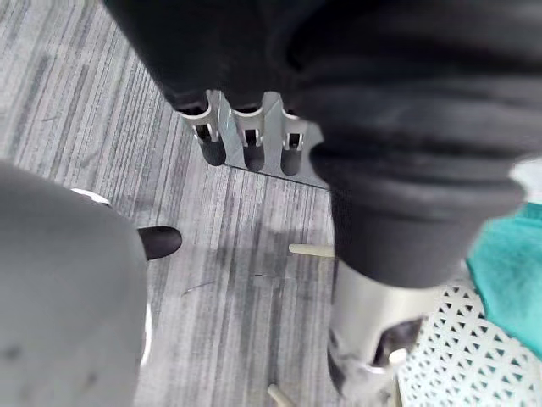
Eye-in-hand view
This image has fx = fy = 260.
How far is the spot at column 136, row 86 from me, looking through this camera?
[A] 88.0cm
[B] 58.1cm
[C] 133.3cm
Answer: B
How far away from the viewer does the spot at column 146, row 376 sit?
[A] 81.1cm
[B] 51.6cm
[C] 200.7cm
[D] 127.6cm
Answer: B
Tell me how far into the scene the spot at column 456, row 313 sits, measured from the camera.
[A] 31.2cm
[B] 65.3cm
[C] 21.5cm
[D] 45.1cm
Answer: C
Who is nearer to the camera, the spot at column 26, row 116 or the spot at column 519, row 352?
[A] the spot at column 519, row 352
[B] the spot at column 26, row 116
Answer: A
